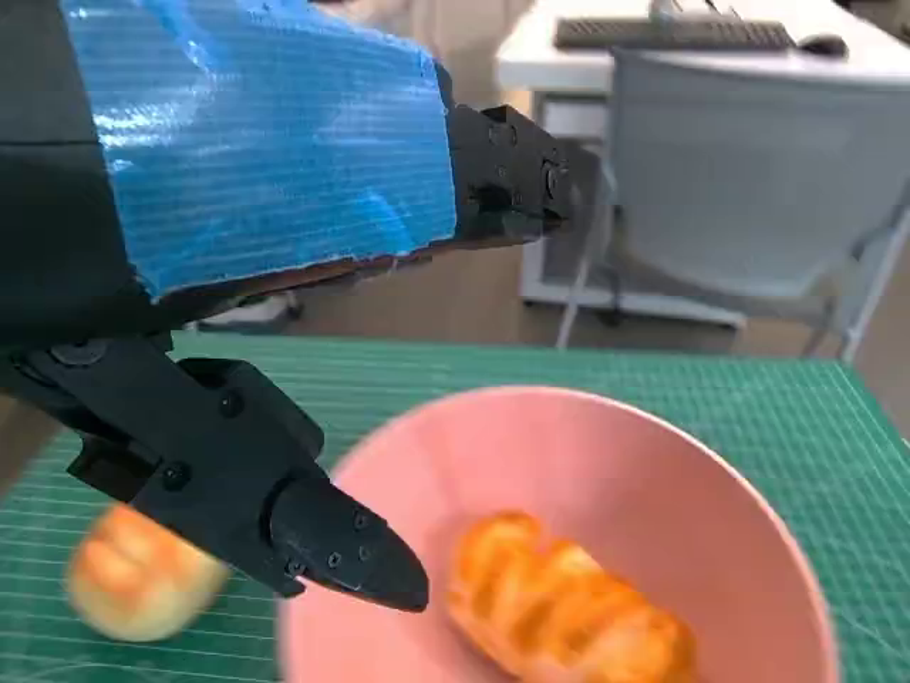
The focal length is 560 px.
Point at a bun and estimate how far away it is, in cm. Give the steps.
Pixel: (137, 582)
Endpoints: (79, 547), (193, 617)
Size in pixels = √((193 − 79)² + (617 − 547)²) = 134 px
Physical size ≈ 6.9 cm
Depth = focal length × physical size ÷ size in pixels = 560 × 6.9 ÷ 134 = 28.8 cm
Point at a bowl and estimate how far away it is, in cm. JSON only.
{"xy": [620, 483], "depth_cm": 28.6}
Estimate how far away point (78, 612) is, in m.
0.29
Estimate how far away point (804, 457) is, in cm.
37.7
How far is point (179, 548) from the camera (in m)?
0.28
